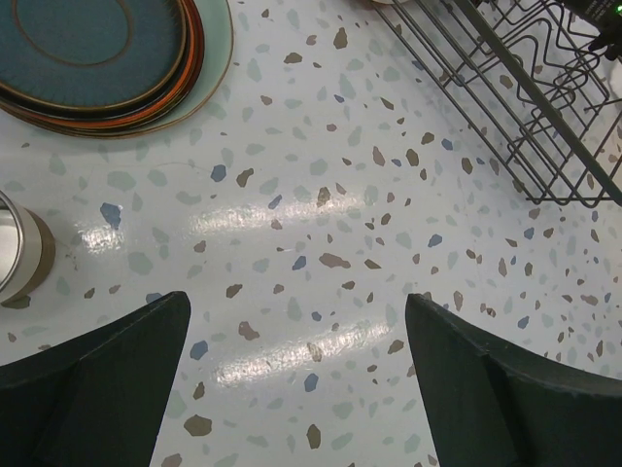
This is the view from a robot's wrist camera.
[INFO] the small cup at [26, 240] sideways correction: 14.9 cm to the left
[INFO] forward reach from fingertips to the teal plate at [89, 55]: 18.0 cm
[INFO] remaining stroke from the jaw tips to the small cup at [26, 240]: 5.4 cm
